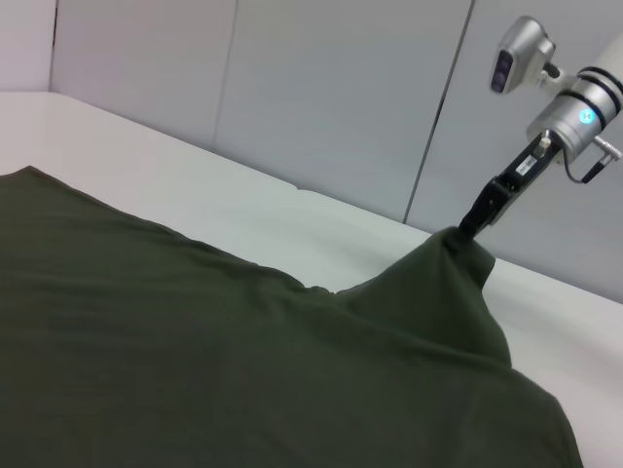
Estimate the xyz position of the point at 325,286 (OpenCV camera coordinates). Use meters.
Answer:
(0.023, 0.053, 0.648)

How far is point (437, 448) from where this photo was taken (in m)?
0.431

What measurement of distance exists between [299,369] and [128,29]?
82.6 cm

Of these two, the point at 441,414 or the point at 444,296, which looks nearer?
the point at 441,414

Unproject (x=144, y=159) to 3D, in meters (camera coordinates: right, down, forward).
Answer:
(-0.250, -0.122, 0.927)

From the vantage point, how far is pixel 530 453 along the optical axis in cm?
44.6

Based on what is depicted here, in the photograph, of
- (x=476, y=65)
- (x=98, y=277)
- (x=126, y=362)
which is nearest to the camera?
(x=126, y=362)

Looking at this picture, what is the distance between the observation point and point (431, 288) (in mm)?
605

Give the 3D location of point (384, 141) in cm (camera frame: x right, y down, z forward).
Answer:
(12.3, -15.0, 92.8)

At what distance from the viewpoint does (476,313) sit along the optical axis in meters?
0.582

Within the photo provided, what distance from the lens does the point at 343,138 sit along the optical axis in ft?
3.138

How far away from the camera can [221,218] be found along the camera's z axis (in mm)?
766

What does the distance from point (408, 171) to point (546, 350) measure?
37.9 centimetres

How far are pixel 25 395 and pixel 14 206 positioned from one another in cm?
32.4

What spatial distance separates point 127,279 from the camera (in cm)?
55.8

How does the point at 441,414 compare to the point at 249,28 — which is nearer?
the point at 441,414

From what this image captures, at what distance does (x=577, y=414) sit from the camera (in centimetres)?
52.3

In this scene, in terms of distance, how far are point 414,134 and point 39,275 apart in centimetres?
58.2

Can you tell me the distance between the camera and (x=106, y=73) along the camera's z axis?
3.685ft

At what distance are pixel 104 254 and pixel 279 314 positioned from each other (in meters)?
0.187

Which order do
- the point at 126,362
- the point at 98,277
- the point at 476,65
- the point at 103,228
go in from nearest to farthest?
the point at 126,362, the point at 98,277, the point at 103,228, the point at 476,65

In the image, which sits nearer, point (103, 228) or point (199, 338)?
point (199, 338)

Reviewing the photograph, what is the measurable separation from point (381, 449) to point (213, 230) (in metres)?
0.383
